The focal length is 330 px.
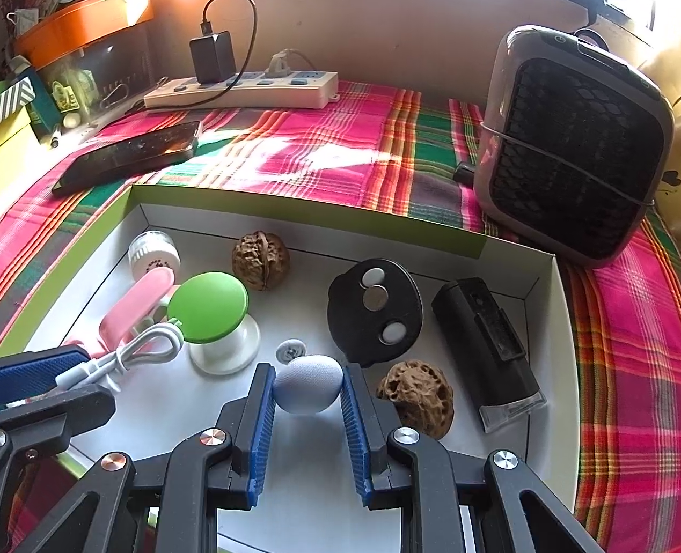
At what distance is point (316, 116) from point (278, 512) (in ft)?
1.075

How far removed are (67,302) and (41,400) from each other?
86 mm

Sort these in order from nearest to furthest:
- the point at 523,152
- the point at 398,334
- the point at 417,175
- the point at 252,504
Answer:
the point at 252,504 → the point at 398,334 → the point at 523,152 → the point at 417,175

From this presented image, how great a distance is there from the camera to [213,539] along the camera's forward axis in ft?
0.160

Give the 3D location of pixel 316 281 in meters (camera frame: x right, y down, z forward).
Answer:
(-0.012, 0.003, 0.164)

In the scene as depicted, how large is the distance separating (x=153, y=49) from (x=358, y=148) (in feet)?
1.636

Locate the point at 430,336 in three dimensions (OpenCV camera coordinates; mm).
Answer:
(41, 27, 145)

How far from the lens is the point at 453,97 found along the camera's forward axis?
1.261 ft

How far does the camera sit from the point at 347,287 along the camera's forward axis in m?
0.144

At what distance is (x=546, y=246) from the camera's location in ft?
0.592

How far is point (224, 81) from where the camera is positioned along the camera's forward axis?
34.1 cm

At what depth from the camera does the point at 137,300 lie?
12.5 cm

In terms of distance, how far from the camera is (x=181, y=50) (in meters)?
0.435

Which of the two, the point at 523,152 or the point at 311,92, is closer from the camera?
the point at 523,152

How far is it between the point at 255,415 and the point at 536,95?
0.624ft

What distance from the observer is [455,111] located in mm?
339

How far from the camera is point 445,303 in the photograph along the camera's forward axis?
5.46 inches

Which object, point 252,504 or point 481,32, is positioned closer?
point 252,504

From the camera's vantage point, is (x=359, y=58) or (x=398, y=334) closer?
(x=398, y=334)

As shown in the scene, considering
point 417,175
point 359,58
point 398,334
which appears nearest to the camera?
point 398,334

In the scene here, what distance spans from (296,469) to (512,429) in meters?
0.091

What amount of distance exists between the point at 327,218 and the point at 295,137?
15.3cm

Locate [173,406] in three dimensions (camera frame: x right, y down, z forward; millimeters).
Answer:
(-70, 55, 119)
